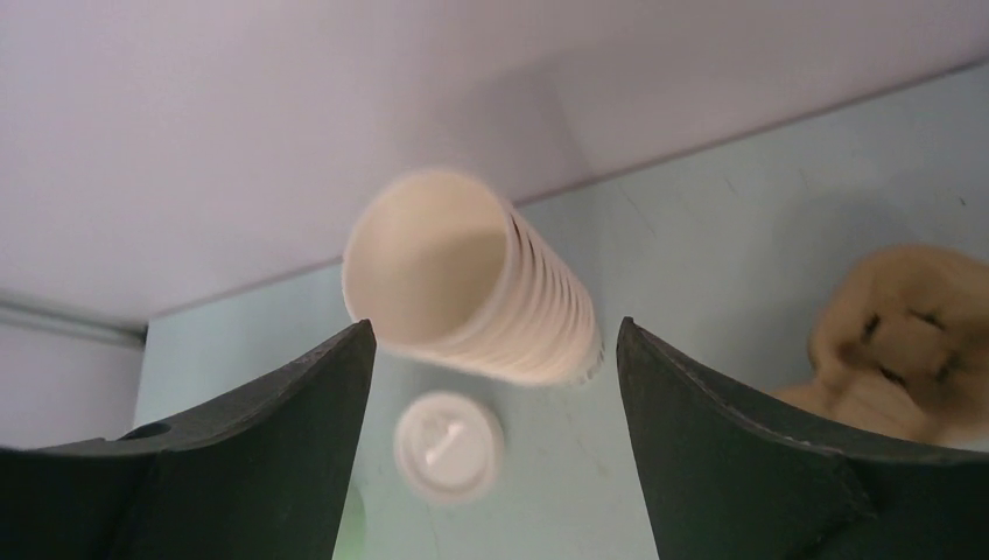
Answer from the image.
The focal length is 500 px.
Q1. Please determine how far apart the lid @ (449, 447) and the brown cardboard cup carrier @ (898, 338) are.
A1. 34.4 centimeters

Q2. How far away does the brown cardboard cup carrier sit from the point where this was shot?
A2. 33.6 centimeters

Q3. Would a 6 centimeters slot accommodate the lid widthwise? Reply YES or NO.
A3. NO

